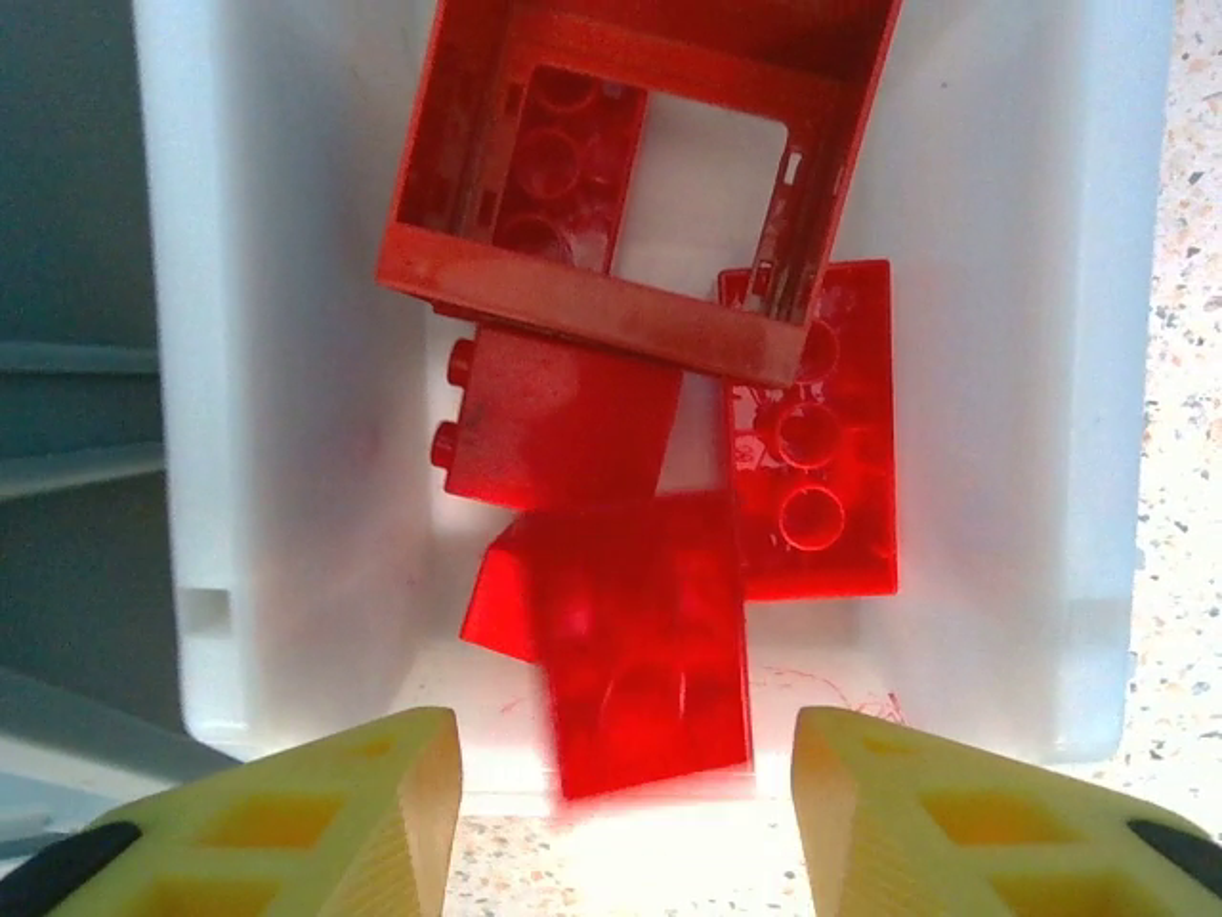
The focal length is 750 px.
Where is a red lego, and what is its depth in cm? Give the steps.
Position in the image: (812, 444)
Edges: (730, 433), (893, 428)
Span in the image = sqrt((893 - 730)^2 + (433 - 428)^2) = 163 px
Real span: about 3.1 cm
Depth = focal length * real span / span in the image = 750 * 3.1 / 163 = 14.3 cm
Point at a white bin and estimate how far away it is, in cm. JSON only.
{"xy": [1007, 180], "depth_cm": 9.8}
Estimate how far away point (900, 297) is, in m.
0.139
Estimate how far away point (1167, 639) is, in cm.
16.8
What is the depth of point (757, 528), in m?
0.142
